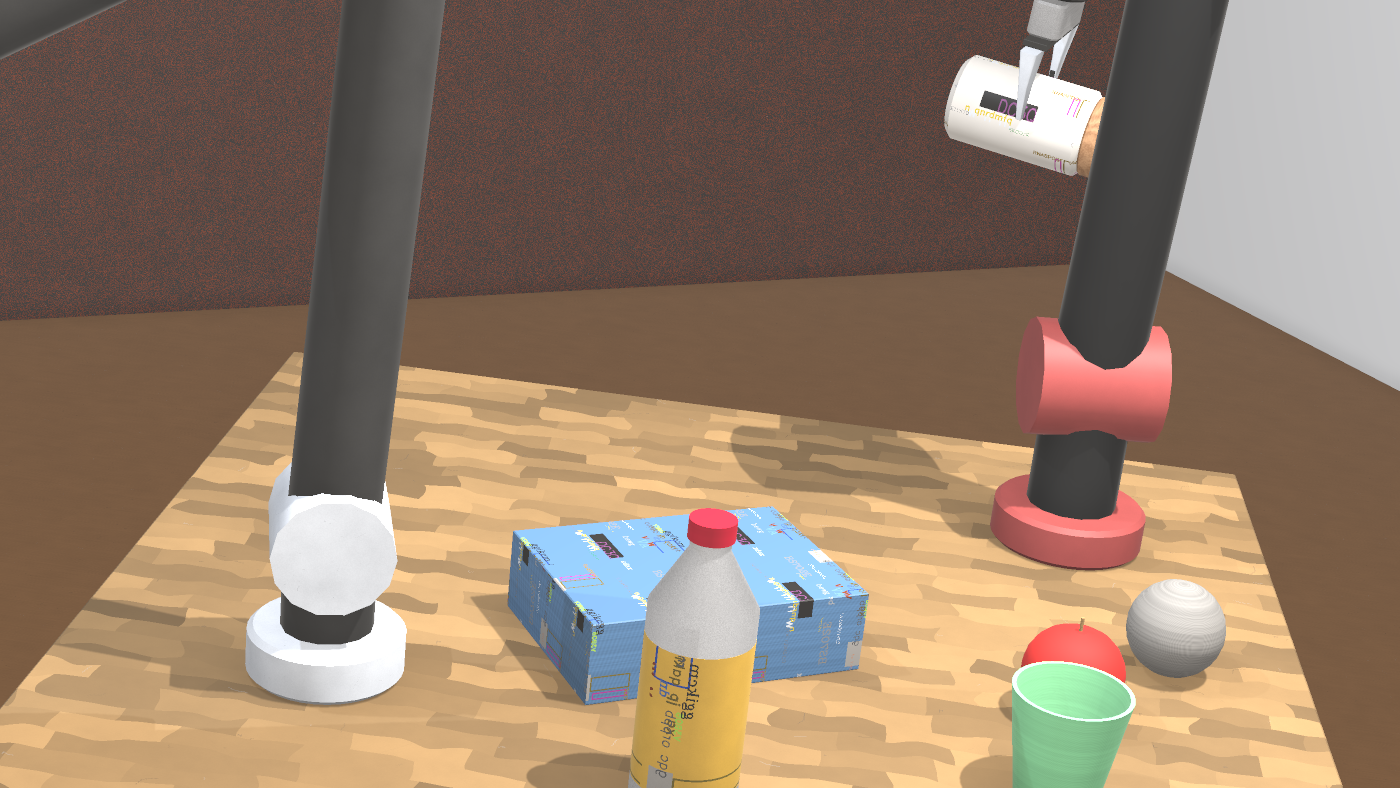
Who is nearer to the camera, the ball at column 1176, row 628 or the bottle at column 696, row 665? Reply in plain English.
Out of the ball at column 1176, row 628 and the bottle at column 696, row 665, closest to the camera is the bottle.
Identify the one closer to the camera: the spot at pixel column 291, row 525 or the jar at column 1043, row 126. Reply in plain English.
Looking at the spot at pixel column 291, row 525 and the jar at column 1043, row 126, the camera sits closer to the spot at pixel column 291, row 525.
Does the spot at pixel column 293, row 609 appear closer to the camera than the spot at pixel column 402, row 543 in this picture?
yep
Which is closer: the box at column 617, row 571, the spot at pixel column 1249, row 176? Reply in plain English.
Between the box at column 617, row 571 and the spot at pixel column 1249, row 176, the one more in the foreground is the box at column 617, row 571.
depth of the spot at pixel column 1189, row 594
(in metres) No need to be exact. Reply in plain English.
The camera's distance to the spot at pixel column 1189, row 594 comes out to 1.6 m.
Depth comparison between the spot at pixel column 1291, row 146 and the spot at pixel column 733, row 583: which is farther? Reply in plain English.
Of the pair the spot at pixel column 1291, row 146 and the spot at pixel column 733, row 583, the one farther out is the spot at pixel column 1291, row 146.
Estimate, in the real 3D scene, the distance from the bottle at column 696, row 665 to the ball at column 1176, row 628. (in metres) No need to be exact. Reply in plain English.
In the real scene, the bottle at column 696, row 665 and the ball at column 1176, row 628 are separated by 0.4 m, point to point.
